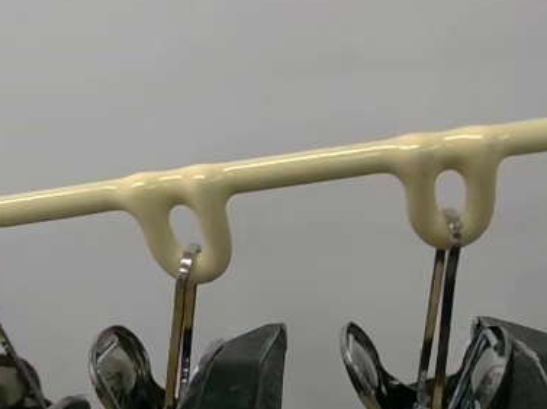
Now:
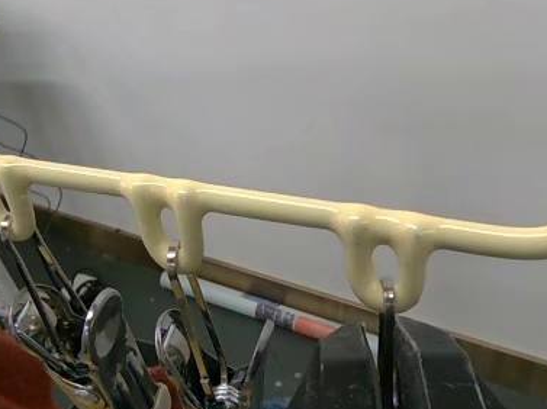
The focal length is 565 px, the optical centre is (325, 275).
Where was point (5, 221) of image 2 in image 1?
moved
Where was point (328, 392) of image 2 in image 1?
on the gripper
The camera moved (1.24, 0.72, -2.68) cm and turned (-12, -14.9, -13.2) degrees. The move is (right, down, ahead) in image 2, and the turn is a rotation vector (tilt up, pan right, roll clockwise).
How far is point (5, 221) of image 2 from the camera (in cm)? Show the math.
Match in image 1: it moved, so can't triangulate
Depth by eye ≈ 13.0 cm
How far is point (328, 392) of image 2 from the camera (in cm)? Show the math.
Match in image 1: it moves with the camera, so can't triangulate
Depth by eye ≈ 7.3 cm
